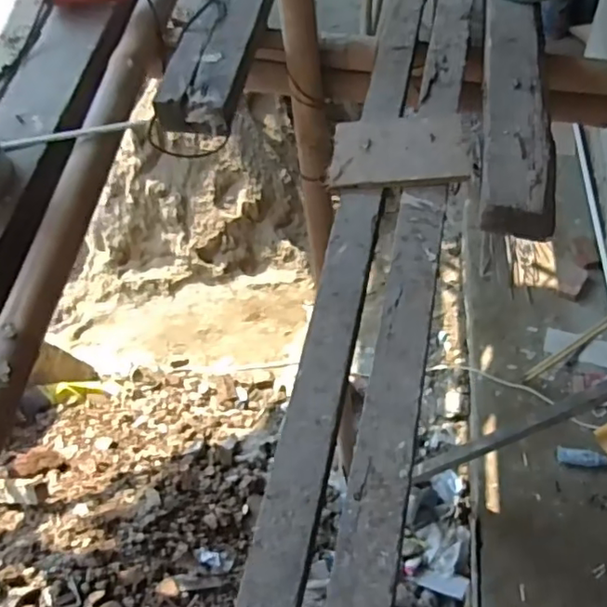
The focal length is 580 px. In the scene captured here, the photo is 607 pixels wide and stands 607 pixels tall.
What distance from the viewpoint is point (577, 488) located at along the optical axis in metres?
2.419

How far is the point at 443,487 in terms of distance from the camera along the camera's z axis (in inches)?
108.19

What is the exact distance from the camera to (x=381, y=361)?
2.540ft

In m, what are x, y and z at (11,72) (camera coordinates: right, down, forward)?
(-0.540, -0.425, 1.245)

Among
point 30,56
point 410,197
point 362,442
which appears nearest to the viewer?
point 362,442

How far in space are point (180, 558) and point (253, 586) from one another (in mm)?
1592

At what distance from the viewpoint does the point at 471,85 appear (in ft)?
3.732

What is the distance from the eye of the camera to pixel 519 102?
1.008 m

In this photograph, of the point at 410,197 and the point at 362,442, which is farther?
the point at 410,197

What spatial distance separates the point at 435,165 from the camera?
95.9 centimetres

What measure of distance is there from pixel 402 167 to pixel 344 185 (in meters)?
0.101

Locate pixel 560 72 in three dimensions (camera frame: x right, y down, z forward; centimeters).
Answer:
(55.4, -48.2, 124.0)

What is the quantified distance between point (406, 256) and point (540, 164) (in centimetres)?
26.4

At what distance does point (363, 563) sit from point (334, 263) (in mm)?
430

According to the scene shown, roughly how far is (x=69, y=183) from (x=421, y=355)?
2.208 feet

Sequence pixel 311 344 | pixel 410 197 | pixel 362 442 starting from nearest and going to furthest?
1. pixel 362 442
2. pixel 311 344
3. pixel 410 197

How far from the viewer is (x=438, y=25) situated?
117.9cm

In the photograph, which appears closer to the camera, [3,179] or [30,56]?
[3,179]

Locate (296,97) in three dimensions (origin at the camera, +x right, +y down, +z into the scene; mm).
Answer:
(-3, -424, 1295)

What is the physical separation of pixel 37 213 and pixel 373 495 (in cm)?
72.6

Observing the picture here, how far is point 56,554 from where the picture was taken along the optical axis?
6.195ft

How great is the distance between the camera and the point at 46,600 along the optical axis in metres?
1.779
